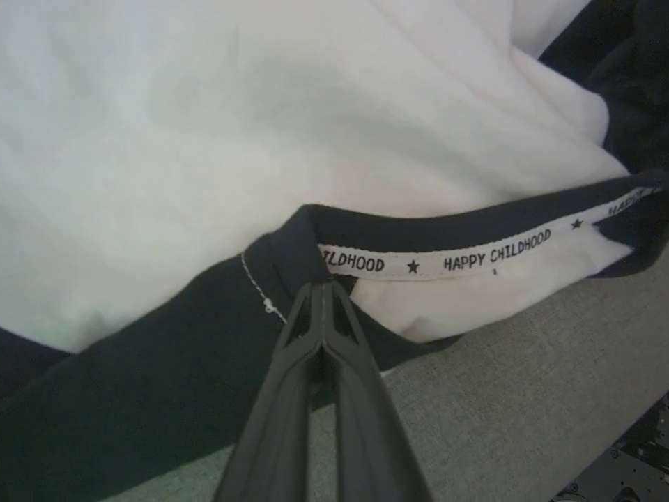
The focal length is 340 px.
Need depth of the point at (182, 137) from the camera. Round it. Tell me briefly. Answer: Its depth is about 6 in.
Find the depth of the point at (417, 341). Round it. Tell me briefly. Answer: About 6 in from the camera.
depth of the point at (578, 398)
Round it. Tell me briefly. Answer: I'd say 6 in.
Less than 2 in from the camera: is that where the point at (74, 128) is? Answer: No
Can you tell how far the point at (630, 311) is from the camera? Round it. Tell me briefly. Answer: The depth is 7 in.
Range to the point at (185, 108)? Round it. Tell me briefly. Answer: Approximately 6 in.
